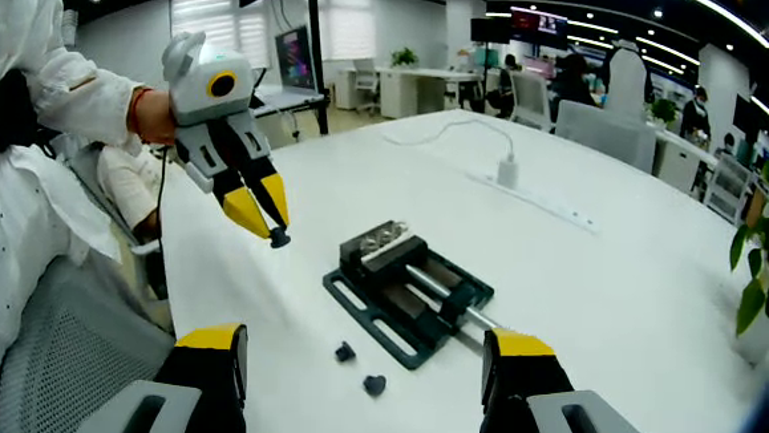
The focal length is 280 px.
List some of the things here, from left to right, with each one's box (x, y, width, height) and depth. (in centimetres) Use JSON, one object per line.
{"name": "computer monitor", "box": [275, 27, 41, 63], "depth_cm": 88.5}
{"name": "white office chair", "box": [353, 58, 28, 56], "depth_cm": 428.4}
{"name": "green potted plant", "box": [392, 46, 26, 20], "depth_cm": 406.2}
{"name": "white power strip", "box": [466, 171, 133, 63], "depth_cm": 41.8}
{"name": "computer monitor", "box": [470, 17, 41, 27], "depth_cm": 299.1}
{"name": "white power plug", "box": [497, 153, 21, 37], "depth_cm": 48.1}
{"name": "white office chair", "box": [510, 72, 44, 61], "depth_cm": 194.9}
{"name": "computer monitor", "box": [511, 7, 56, 43], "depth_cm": 197.5}

